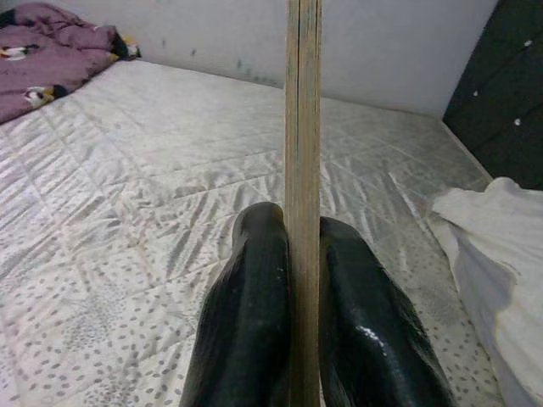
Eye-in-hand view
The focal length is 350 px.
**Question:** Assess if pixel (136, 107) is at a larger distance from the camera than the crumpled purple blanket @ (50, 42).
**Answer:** No

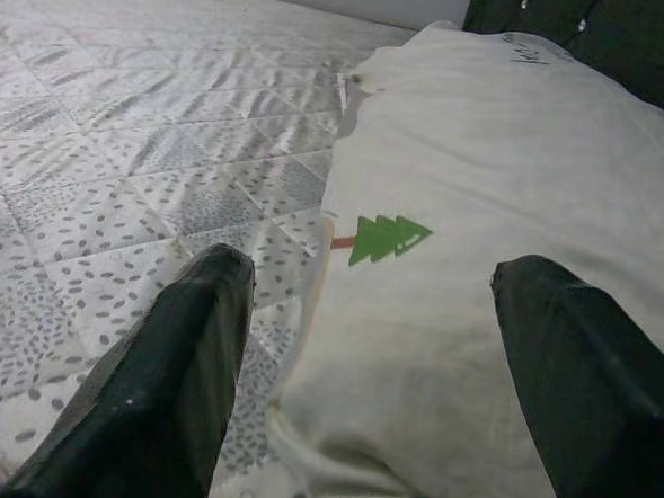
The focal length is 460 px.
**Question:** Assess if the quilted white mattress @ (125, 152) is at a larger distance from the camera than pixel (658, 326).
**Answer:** Yes

